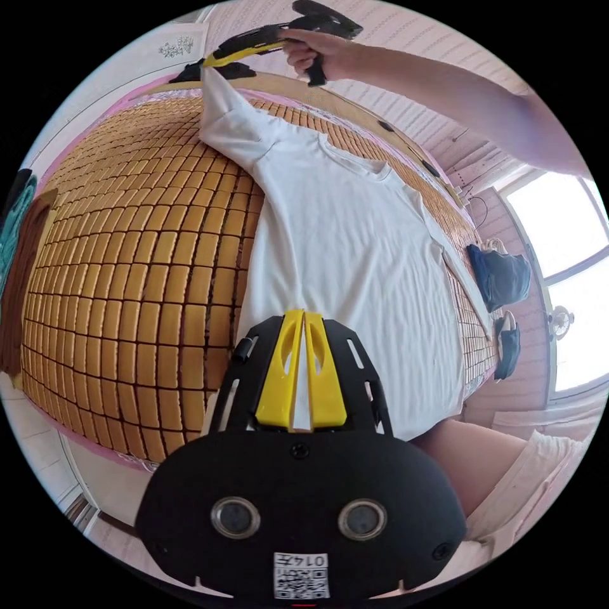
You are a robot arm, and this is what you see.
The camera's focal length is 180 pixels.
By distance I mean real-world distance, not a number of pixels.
Operator: Between pixel <311, 245> and pixel <361, 226>, what's the distance?
Robot: approx. 13.2 centimeters
Operator: Find the real distance, not the image one, between pixel <409, 238> and pixel <281, 167>.
Robot: approx. 33.3 centimeters
Operator: Need depth of pixel <409, 238> from the camera.
Robot: approx. 38.3 centimeters
Operator: is pixel <365, 229> nearer to camera compared to pixel <311, 245>
Robot: no
Operator: Estimate depth: pixel <281, 167>.
Robot: approx. 26.8 centimeters
Operator: What's the range from the camera to pixel <330, 399>?
Robot: approx. 6.7 centimeters
